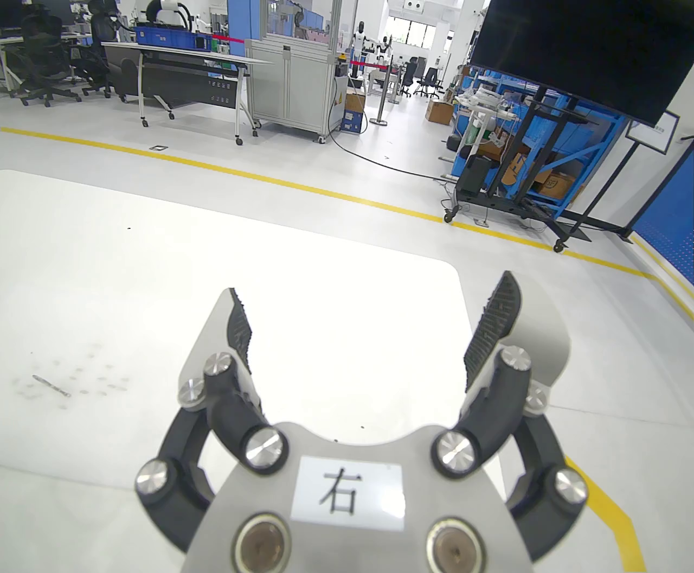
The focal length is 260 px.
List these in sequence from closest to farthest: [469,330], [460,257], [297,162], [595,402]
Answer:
1. [469,330]
2. [595,402]
3. [460,257]
4. [297,162]

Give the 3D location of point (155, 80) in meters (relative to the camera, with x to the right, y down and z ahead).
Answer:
(-2.018, -2.051, 2.588)

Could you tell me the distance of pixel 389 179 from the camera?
2.560 metres

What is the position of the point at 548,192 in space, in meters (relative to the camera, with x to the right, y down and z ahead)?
(2.008, -0.792, 2.486)

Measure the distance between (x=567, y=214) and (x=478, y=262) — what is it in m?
1.565

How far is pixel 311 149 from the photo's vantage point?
2.848 metres

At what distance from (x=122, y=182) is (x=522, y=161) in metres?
3.401

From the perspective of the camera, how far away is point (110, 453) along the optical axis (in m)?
0.210

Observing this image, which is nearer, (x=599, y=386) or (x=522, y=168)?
(x=599, y=386)

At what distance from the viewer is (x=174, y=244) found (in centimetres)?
40.9

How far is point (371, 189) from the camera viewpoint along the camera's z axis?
7.682ft

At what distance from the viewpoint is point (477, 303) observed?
146.9cm

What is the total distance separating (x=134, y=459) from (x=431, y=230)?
2.008 m

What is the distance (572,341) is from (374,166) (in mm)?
2255

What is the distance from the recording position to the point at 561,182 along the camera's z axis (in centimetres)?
240.6

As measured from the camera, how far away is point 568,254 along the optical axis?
6.632 feet

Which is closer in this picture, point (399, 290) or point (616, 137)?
point (399, 290)

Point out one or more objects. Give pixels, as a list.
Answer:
- key [51, 385]
